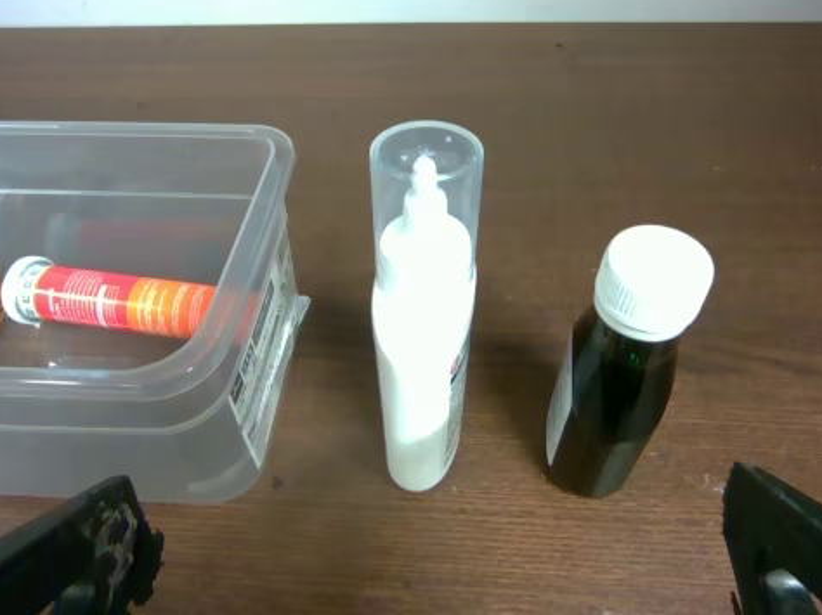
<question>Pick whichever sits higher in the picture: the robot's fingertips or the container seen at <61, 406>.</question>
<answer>The container seen at <61, 406></answer>
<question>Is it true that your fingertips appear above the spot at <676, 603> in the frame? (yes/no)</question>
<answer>Yes</answer>
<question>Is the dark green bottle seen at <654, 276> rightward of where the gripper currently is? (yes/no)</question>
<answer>Yes</answer>
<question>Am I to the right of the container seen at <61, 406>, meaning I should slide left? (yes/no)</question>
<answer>Yes</answer>
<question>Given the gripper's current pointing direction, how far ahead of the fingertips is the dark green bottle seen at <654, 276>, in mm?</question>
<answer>72 mm</answer>
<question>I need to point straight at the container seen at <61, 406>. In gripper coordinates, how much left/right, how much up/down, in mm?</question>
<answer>103 mm to the left; 26 mm down</answer>
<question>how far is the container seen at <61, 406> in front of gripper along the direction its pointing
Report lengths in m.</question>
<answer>0.065 m</answer>
